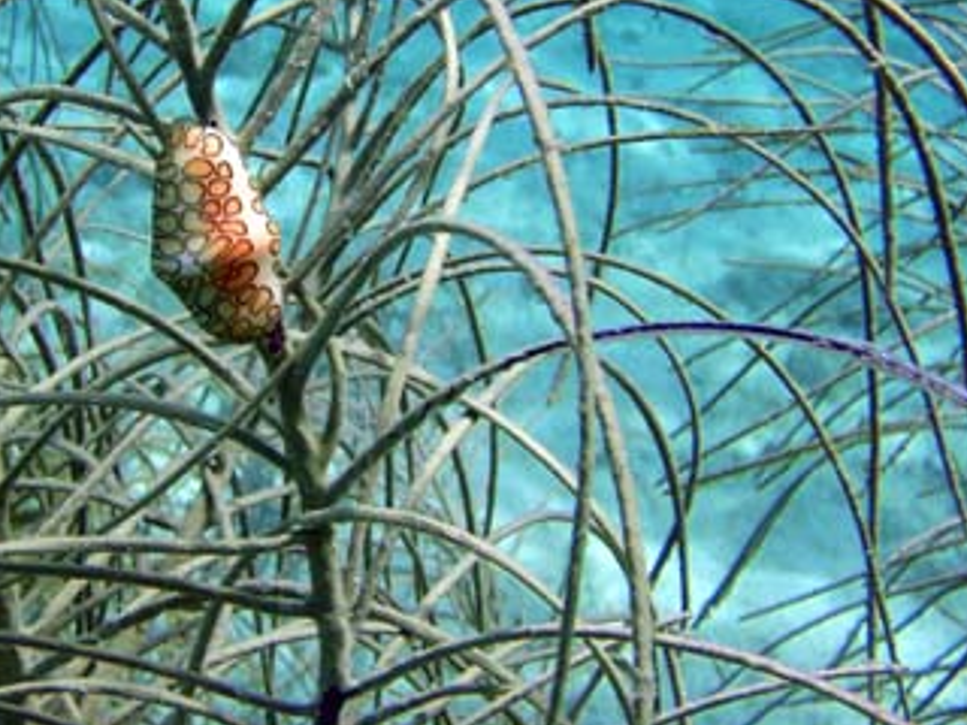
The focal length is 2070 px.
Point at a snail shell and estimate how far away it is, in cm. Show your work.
Location: (216, 237)
Edge pixels: (182, 125), (249, 339)
Size in pixels = sqrt((249 - 182)^2 + (339 - 125)^2) = 224 px
Actual size: about 2.7 cm
Distance from the camera = focal length * actual size / size in pixels = 2070 * 2.7 / 224 = 25.0 cm
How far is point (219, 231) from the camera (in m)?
0.248
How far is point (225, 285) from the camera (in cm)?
24.5
